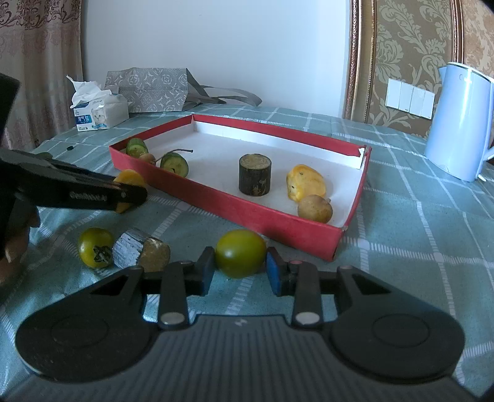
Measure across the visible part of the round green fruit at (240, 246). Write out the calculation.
Physical size ≈ 3.1 cm
Edge pixels: (240, 229), (240, 278)
Size in pixels = 278 - 229 = 49 px
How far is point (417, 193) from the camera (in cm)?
26.0
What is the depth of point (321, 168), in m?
0.296
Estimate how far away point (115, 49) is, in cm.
81.4
